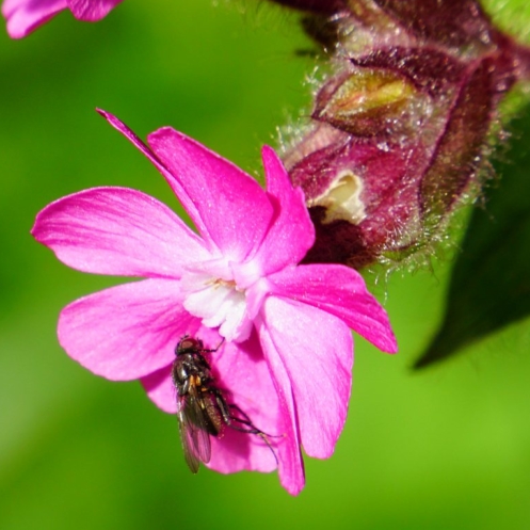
[request] For the pink flower seen at x=219, y=296, is its width over 0.83 cm?
[reply] yep
[request] what depth is the pink petal seen at x=117, y=233 at
Answer in a sentence.
[reply] Relative to the camera, the pink petal seen at x=117, y=233 sits at a depth of 8.9 cm.
[request] What's the z-distance of the pink flower seen at x=219, y=296 from the camera? Answer in a sentence.
[reply] The pink flower seen at x=219, y=296 has a depth from the camera of 8.9 cm.
[request] Let me check the distance from the pink petal seen at x=117, y=233 to the pink flower seen at x=219, y=296. Answer in a sentence.
[reply] Between the pink petal seen at x=117, y=233 and the pink flower seen at x=219, y=296, the distance is 0.7 cm.
